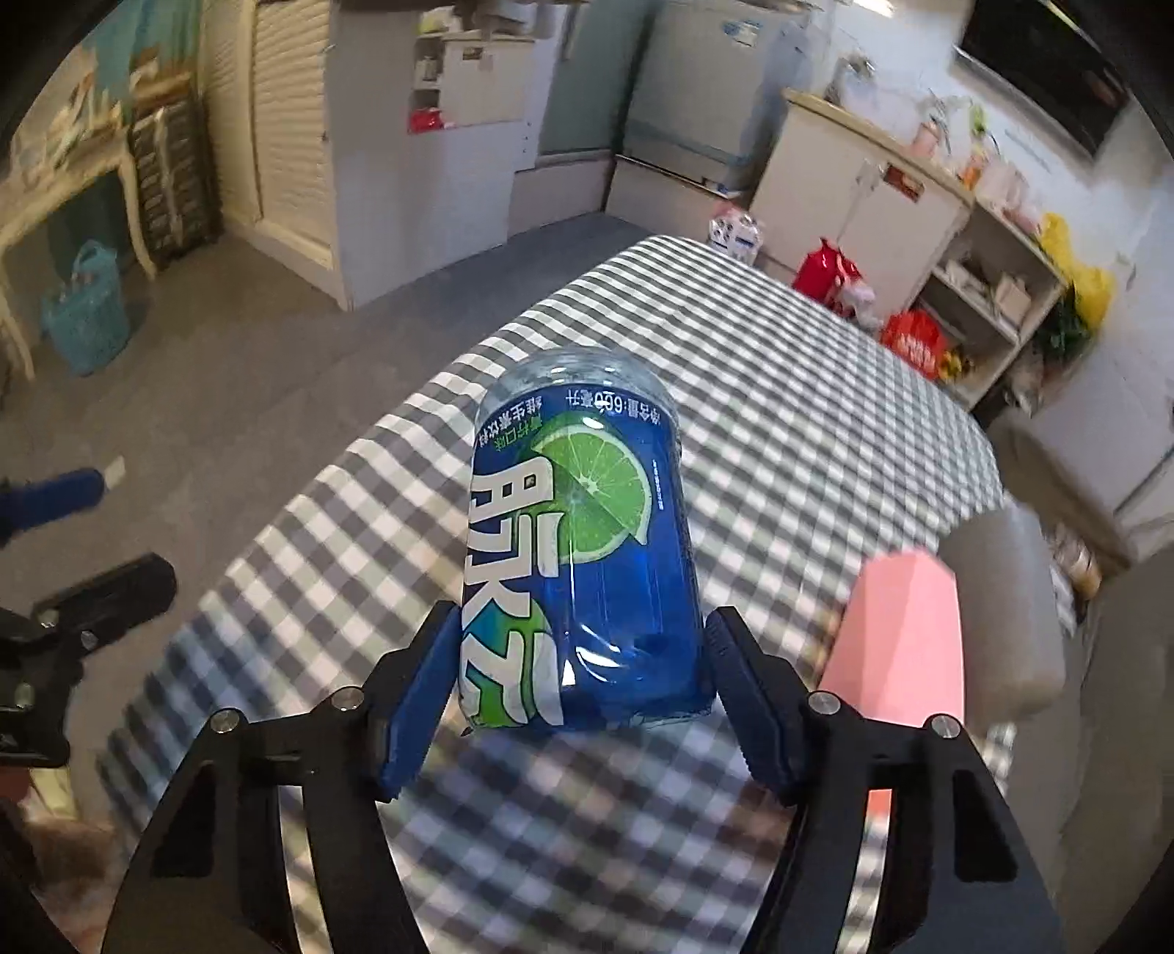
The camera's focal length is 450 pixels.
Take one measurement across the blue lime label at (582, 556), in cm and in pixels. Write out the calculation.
True size ≈ 5.6 cm
Opposite edges: (466, 555), (690, 557)
Size in the image = √((690 - 466)² + (557 - 555)²) = 224 px
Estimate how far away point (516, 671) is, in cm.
9.1
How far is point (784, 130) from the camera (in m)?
1.103
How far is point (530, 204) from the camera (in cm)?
132.3
